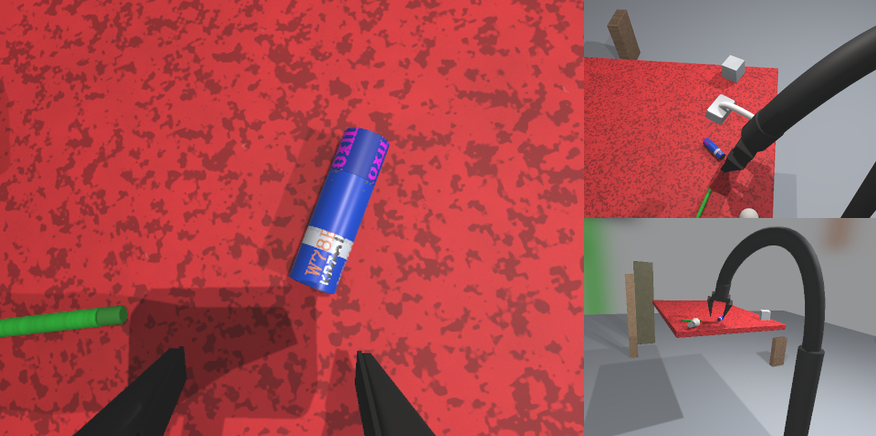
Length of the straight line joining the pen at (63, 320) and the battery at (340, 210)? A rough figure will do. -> 140 mm.
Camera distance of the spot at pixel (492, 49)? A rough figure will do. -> 174 mm.
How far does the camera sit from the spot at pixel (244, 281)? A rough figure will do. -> 175 mm.
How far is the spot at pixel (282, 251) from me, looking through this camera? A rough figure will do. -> 174 mm.
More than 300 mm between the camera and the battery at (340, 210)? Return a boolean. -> False
